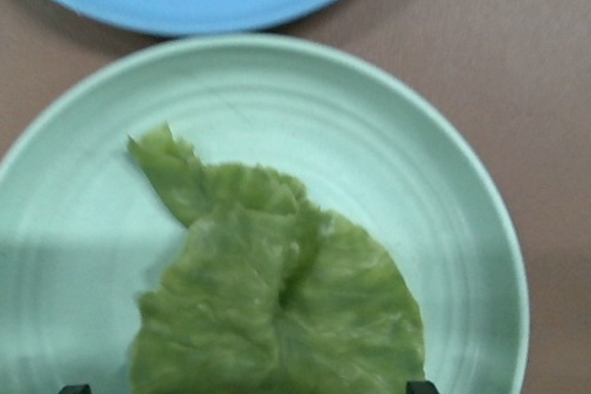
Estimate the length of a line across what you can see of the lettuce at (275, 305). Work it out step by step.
True span ≈ 10.1 cm
Endpoints: (140, 306), (415, 304)
Span in the image = sqrt((415 - 140)^2 + (306 - 304)^2) = 275 px
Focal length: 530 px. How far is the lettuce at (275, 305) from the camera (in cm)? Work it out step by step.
Depth = focal length * true span / span in the image = 530 * 10.1 / 275 = 19.5 cm
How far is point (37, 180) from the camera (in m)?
0.192
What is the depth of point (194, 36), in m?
0.182
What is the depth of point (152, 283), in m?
0.203
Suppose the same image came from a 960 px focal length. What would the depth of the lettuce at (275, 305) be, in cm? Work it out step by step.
Depth = focal length * true span / span in the image = 960 * 10.1 / 275 = 35.3 cm
